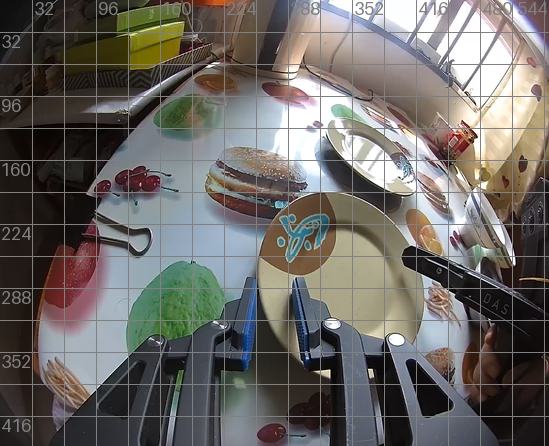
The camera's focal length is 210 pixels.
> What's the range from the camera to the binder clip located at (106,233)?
12.9 cm from the camera.
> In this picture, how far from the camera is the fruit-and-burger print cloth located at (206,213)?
Roughly 16.0 cm.
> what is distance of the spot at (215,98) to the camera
24.3 cm from the camera.
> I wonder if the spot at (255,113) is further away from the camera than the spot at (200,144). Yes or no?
yes
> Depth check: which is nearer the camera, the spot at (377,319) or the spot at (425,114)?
Closer: the spot at (377,319)
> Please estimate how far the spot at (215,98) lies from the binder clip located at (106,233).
Around 22.4 cm.
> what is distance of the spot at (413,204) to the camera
It's 24.5 cm away.
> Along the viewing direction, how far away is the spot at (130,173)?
I'd say 15.8 cm.
